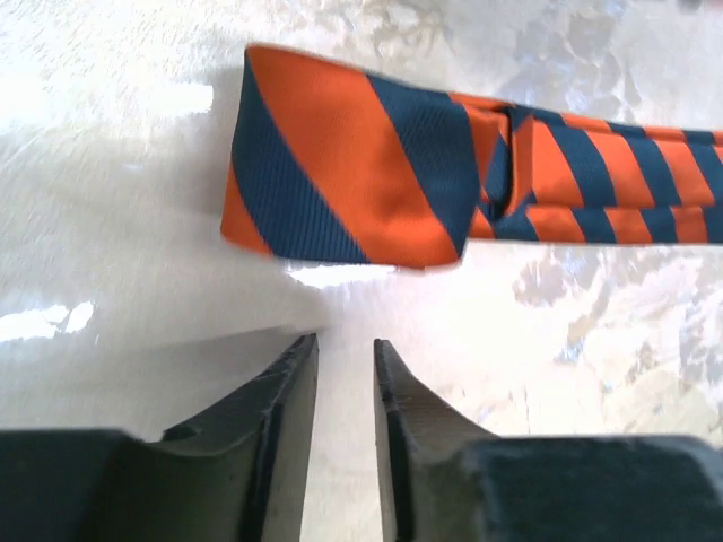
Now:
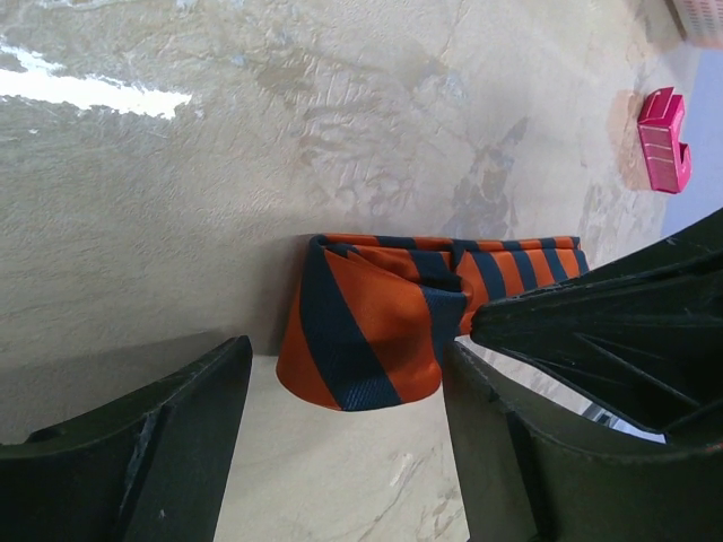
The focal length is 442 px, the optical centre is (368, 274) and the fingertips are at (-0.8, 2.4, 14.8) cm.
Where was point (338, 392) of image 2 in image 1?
[265, 229]
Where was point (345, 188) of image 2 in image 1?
[329, 11]
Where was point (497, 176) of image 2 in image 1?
[595, 25]
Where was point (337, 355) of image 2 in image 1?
[263, 181]
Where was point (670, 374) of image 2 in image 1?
out of view
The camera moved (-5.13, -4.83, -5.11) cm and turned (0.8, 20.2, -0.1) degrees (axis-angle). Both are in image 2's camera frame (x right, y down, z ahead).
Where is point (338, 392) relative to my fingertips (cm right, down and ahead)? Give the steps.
In image 1: (265, 229)
Lens distortion: small
Without the rotation = (265, 229) rotated by (-0.8, -20.2, 0.1) degrees = (78, 228)
Disparity in x = 78 - 338 = -260 px
Pixels from centre = 78 - 368 = -290 px
Depth = (focal length * move right - pixels from centre * move ahead) / disparity = (442 * (-5.13) - (-290) * (-5.11)) / (-260) = (-2267.46 - 1481.9) / (-260) = -3749.36 / (-260) = 14.4 cm
Right of the camera = (x - centre x) * depth / focal length = (338 - 368) * 14.4 / 442 = -1.0 cm
Down from the camera = (y - centre y) * depth / focal length = (392 - 274) * 14.4 / 442 = 3.8 cm
Offset = (right, down, depth) - fingertips = (-1.0, 3.8, 14.4) - (-0.8, 2.4, 14.8) = (-0.2, 1.4, -0.4) cm
Is that point where the fingertips would close? yes
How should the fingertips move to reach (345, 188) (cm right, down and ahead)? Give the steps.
In image 1: (329, 11)
Lens distortion: small
Without the rotation = (329, 11) rotated by (-0.8, -20.2, 0.1) degrees = (161, -7)
Disparity in y = -7 - 188 = -195 px
Pixels from centre = -7 - 274 = -281 px
Depth = (focal length * move down - pixels from centre * move ahead) / disparity = (442 * (-4.83) - (-281) * (-5.11)) / (-195) = (-2134.86 - 1435.91) / (-195) = -3570.77 / (-195) = 18.3 cm
Right of the camera = (x - centre x) * depth / focal length = (345 - 368) * 18.3 / 442 = -1.0 cm
Down from the camera = (y - centre y) * depth / focal length = (188 - 274) * 18.3 / 442 = -3.6 cm
Offset = (right, down, depth) - fingertips = (-1.0, -3.6, 18.3) - (-0.8, 2.4, 14.8) = (-0.2, -6.0, 3.5) cm
Is that point where the fingertips would close? no
